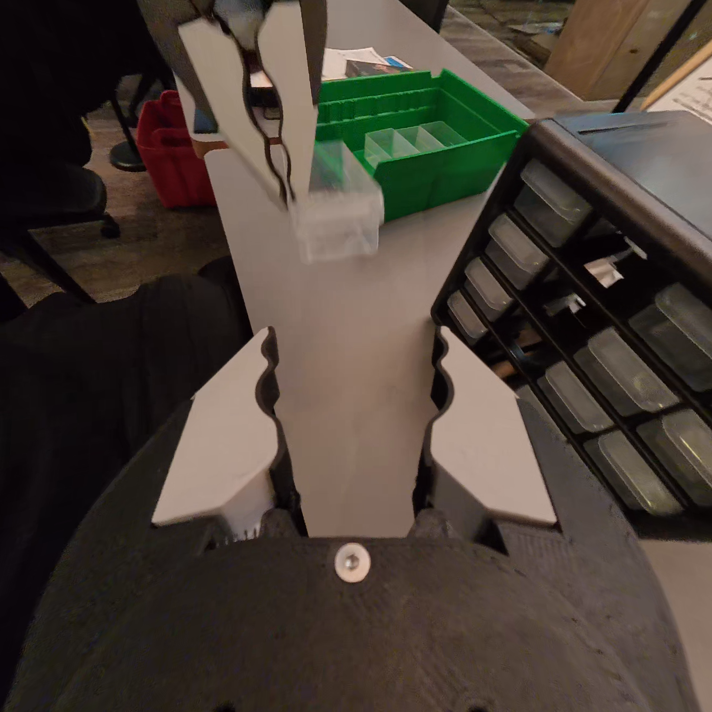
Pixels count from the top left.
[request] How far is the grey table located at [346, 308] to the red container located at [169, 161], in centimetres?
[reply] 132cm
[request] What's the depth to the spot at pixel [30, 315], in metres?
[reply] 0.31m
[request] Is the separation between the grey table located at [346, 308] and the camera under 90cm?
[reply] Yes
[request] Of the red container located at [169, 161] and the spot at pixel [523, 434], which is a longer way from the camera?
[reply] The red container located at [169, 161]
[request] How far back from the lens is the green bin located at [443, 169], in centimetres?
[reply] 42cm
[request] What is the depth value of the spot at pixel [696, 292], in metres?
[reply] 0.15m
